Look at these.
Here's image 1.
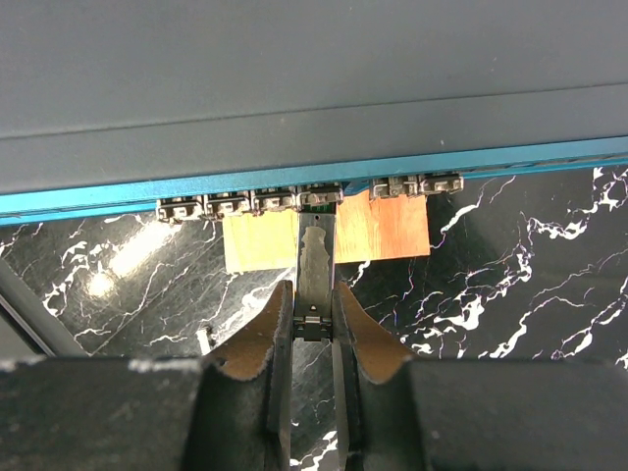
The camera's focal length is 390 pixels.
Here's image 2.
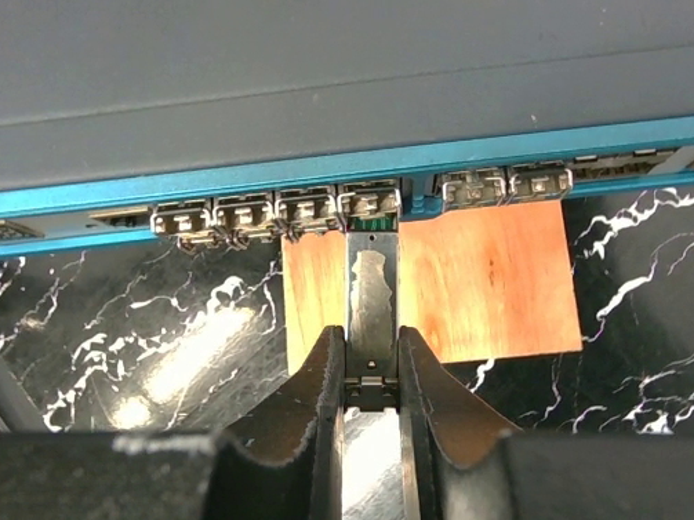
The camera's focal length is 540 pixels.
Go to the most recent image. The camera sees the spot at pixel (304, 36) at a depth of 12 cm.
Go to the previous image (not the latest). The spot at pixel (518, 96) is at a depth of 11 cm.
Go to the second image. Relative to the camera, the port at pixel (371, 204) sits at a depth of 12 cm.
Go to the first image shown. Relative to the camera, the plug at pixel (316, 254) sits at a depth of 13 cm.
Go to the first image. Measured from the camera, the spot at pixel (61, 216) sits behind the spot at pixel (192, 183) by 3 cm.
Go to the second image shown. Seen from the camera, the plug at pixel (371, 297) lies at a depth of 13 cm.
